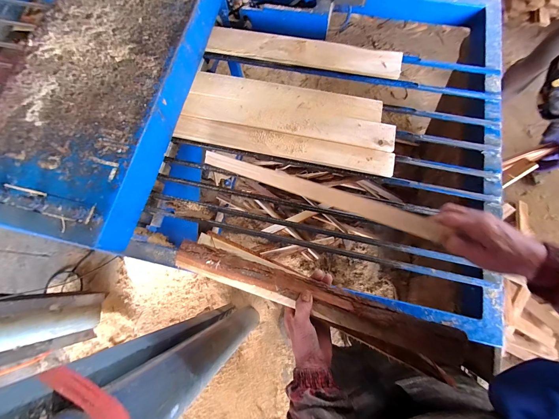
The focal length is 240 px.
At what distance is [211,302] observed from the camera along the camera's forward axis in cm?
126.8

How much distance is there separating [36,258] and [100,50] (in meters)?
1.477

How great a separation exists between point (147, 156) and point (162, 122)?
7.7cm

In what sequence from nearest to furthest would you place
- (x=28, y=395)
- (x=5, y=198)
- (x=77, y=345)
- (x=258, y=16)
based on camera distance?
(x=28, y=395), (x=5, y=198), (x=258, y=16), (x=77, y=345)

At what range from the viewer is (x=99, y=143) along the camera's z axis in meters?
0.431

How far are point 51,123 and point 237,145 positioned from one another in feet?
1.100

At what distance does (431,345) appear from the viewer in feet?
1.180

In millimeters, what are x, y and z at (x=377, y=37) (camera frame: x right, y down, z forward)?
(715, -1258, 1791)

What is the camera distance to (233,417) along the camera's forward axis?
1171 millimetres

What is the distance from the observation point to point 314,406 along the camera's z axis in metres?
0.349

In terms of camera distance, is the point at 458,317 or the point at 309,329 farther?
the point at 458,317

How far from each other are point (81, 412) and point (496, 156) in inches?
32.67

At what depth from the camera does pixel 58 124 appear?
17.34 inches

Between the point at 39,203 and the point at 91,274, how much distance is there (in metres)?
1.178

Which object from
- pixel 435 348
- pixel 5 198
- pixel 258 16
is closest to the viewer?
pixel 435 348

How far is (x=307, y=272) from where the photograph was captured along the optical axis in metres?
1.297

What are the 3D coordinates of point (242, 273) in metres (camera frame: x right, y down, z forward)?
(-0.067, 0.115, 0.438)

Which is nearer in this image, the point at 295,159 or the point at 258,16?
the point at 295,159

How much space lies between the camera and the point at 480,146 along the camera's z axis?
0.552m

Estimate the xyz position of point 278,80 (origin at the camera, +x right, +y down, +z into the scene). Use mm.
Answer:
(-9, -884, 1673)

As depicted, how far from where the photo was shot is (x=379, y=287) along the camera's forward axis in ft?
4.178

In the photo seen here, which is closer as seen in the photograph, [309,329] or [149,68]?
[309,329]

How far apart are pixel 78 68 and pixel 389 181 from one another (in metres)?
0.668
